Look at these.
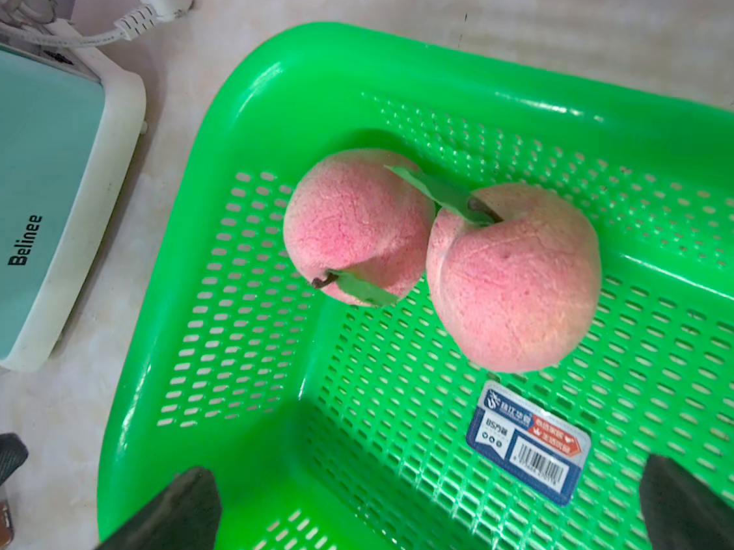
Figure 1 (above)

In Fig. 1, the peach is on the right.
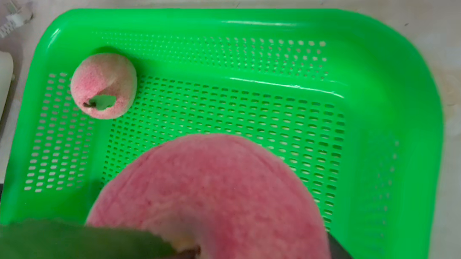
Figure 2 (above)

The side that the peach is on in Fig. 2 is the left.
